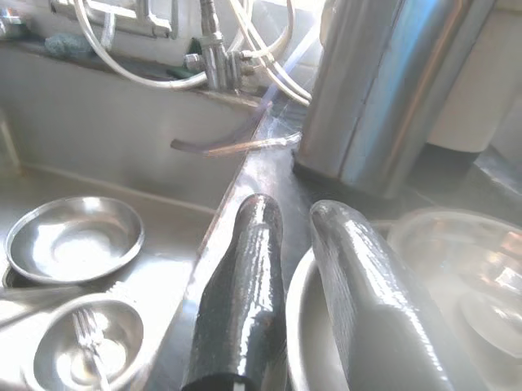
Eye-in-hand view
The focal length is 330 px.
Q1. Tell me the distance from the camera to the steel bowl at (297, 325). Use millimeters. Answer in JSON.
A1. {"estimate_mm": 146}

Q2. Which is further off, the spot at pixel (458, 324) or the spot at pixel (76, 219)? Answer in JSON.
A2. {"estimate": "spot at pixel (76, 219)"}

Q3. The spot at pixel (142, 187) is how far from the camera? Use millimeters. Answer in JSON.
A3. {"estimate_mm": 615}

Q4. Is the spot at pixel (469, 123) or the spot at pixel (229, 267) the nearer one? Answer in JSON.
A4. {"estimate": "spot at pixel (229, 267)"}

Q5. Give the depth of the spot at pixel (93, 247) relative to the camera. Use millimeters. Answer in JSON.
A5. {"estimate_mm": 509}

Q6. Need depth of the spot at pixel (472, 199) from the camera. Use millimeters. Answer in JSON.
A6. {"estimate_mm": 346}

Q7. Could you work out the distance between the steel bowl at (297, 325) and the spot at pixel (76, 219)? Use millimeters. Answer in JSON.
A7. {"estimate_mm": 509}

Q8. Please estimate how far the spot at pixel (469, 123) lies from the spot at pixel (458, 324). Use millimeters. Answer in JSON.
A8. {"estimate_mm": 255}

